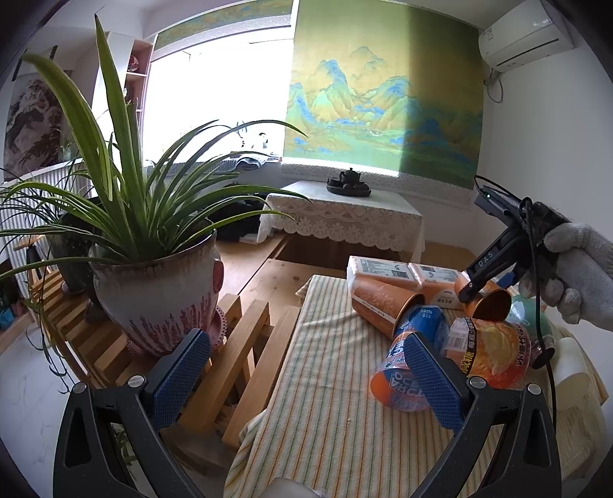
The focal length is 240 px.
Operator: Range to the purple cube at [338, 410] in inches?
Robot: No purple cube in view, so I can't say.
Operator: Give a pixel on a potted spider plant, and its distance along the optical axis in inches.
Robot: [153, 276], 6.7 inches
